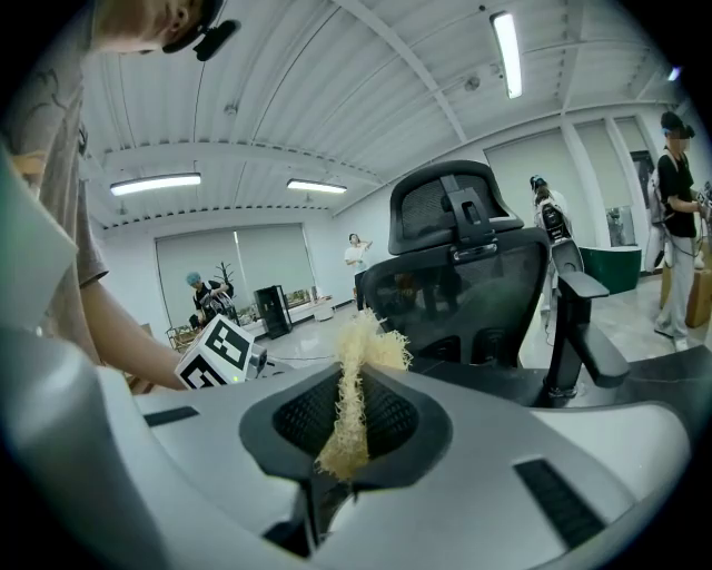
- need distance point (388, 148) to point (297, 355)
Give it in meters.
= 3.6
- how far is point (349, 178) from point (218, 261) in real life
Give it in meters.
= 3.2
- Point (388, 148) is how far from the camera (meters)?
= 2.4
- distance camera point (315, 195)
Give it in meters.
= 3.6
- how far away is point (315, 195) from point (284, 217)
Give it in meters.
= 1.0
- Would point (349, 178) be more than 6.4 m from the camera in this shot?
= Nope.
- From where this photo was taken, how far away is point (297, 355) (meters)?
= 2.2
